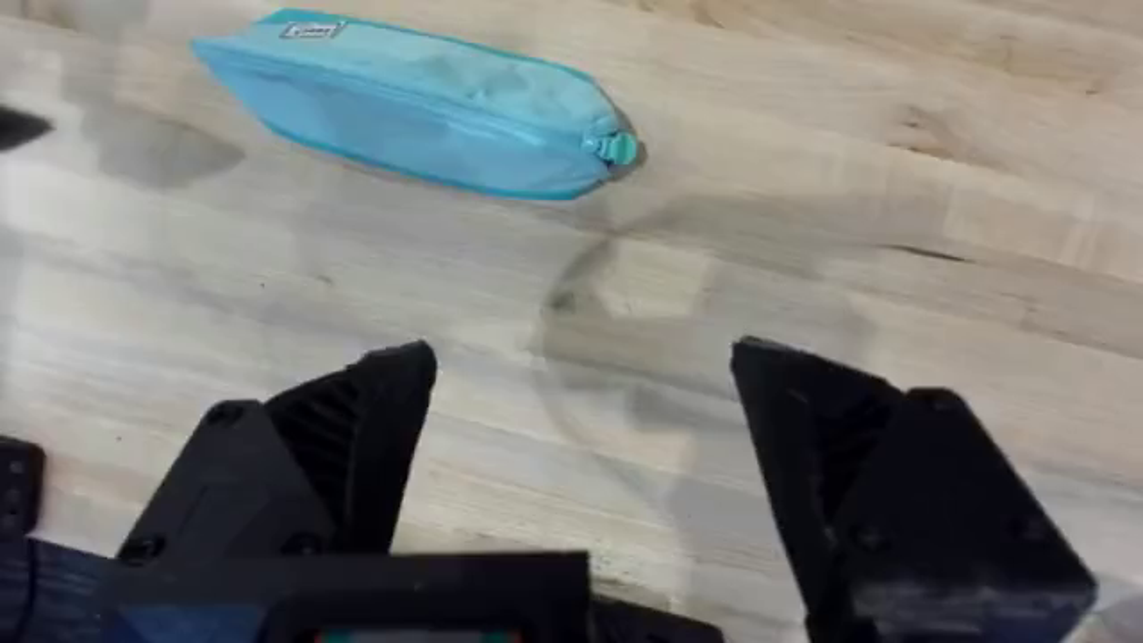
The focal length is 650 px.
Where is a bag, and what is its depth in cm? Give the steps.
Position in the image: (420, 122)
Opposite edges: (193, 51), (637, 156)
Apparent size = sqrt((637 - 193)^2 + (156 - 51)^2) = 456 px
Real size: about 24.6 cm
Depth = focal length * real size / apparent size = 650 * 24.6 / 456 = 35.1 cm
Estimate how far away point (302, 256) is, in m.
0.44
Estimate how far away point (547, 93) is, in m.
0.35
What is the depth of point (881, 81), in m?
0.40
